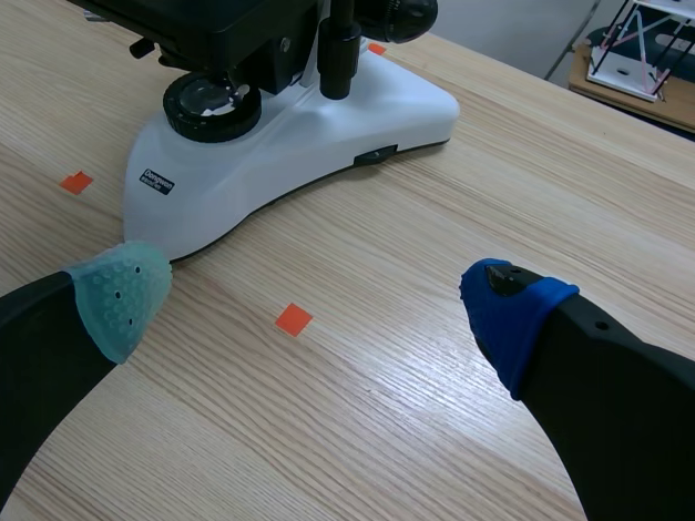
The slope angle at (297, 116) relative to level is 36°.
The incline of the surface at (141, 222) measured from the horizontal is 63°.
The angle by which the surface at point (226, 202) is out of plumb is 5°.
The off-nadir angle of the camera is 33°.
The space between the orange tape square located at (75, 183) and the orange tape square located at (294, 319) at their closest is 197 mm.
